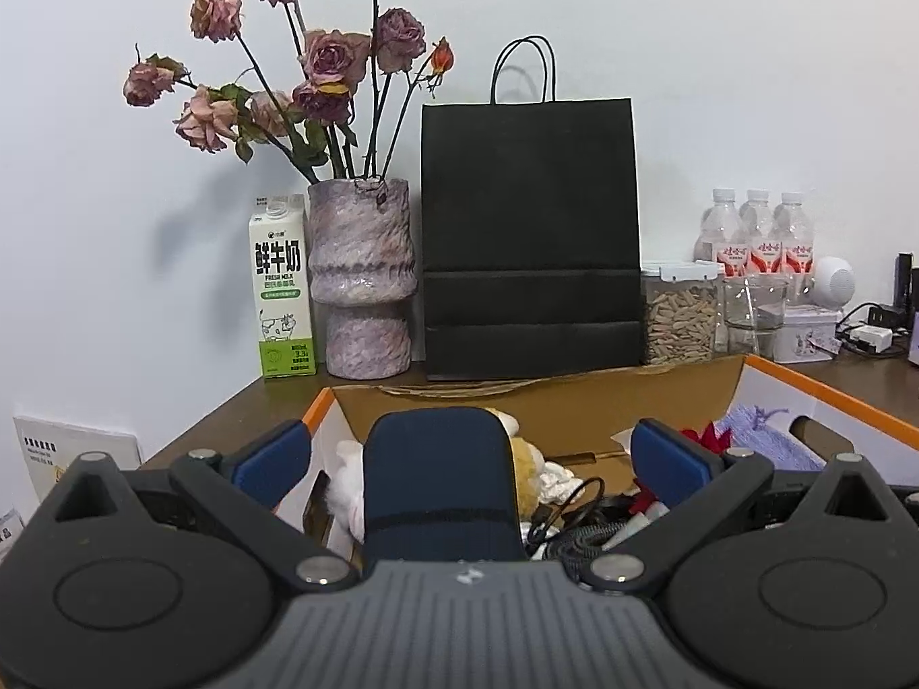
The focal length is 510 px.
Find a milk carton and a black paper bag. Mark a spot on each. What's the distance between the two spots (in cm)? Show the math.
Milk carton: at (279, 247), depth ≈ 59.9 cm
Black paper bag: at (529, 189), depth ≈ 56.8 cm
Gap across the image ≈ 31.4 cm
Depth gap = 59.9 - 56.8 = 3.1 cm
Straight-line distance = sqrt(gap across the image^2 + depth gap^2) = sqrt(31.4^2 + 3.1^2) = 31.6 cm
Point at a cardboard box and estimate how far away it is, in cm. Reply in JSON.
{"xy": [571, 417], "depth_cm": 35.8}
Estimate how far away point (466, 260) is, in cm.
58.0
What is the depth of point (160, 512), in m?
0.079
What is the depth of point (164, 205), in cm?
69.5
